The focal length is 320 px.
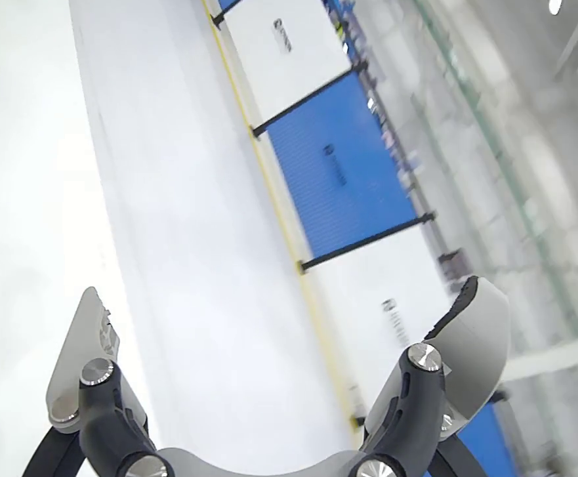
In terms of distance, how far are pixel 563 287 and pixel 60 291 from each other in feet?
13.466

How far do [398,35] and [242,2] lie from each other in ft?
5.734

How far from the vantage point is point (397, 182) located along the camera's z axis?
2684 millimetres

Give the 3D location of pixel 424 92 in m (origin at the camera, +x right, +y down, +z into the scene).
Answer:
(1.478, -1.616, 3.594)

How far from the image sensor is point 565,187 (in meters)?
3.110

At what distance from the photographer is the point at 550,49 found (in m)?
3.129

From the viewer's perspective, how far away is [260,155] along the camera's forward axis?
2.977m

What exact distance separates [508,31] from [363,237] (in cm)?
274.7

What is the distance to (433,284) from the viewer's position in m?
2.577

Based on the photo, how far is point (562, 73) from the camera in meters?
3.109

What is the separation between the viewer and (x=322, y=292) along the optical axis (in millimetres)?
2888

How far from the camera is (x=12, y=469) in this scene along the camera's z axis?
16.9 cm

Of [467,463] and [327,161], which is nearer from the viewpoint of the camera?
[467,463]

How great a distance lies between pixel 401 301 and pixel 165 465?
281.4 centimetres

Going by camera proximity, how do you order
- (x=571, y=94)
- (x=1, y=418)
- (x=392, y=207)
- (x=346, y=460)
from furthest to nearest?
(x=571, y=94)
(x=392, y=207)
(x=1, y=418)
(x=346, y=460)

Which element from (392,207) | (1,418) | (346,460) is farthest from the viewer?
(392,207)

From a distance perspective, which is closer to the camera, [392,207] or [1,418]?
[1,418]

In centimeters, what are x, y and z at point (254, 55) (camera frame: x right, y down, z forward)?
(-36.6, -174.9, 310.9)

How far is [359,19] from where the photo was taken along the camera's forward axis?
372.4cm

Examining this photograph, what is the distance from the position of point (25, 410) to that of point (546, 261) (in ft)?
13.326

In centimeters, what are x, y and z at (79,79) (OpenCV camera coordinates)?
(-25.2, -18.9, 37.0)

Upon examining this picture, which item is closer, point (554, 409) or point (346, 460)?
point (346, 460)

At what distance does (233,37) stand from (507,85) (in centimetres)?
284.5
